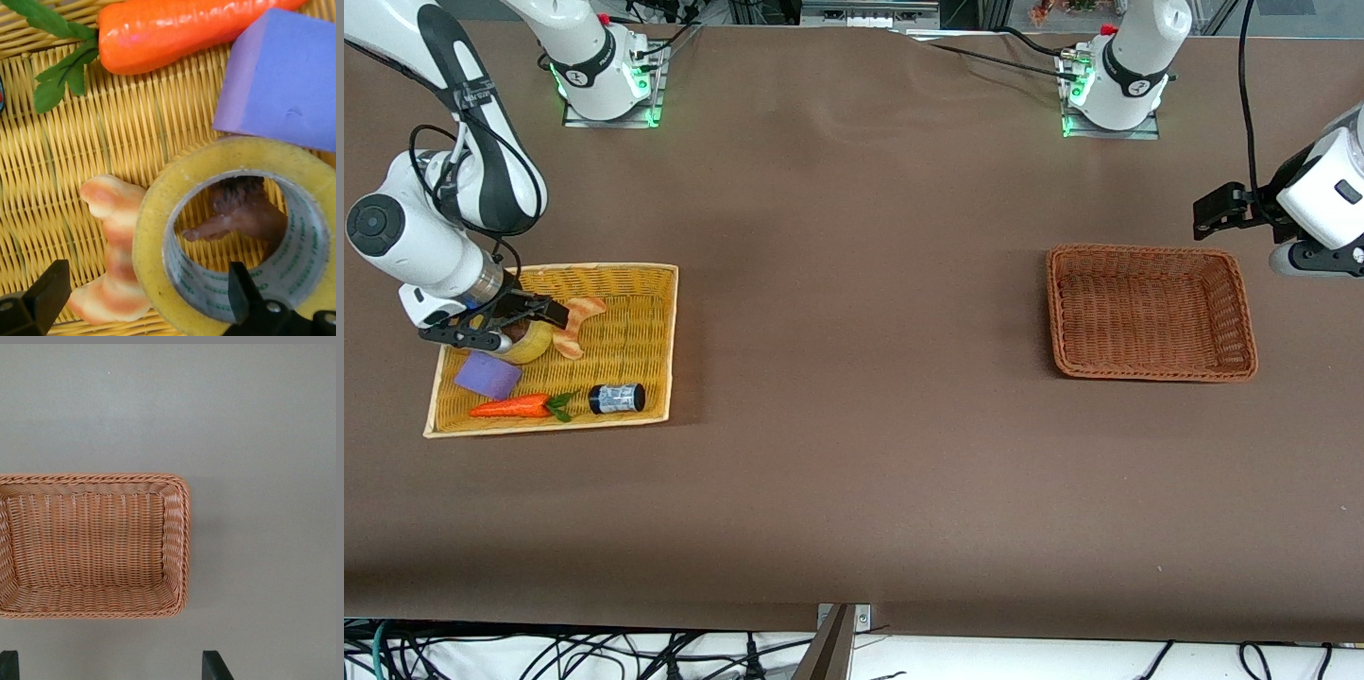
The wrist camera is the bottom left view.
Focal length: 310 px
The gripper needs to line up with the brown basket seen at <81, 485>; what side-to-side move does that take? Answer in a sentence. Seen from the wrist camera, the brown basket seen at <81, 485> is offset from the fingertips by 6.9 centimetres left.
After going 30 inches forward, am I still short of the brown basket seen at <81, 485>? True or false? False
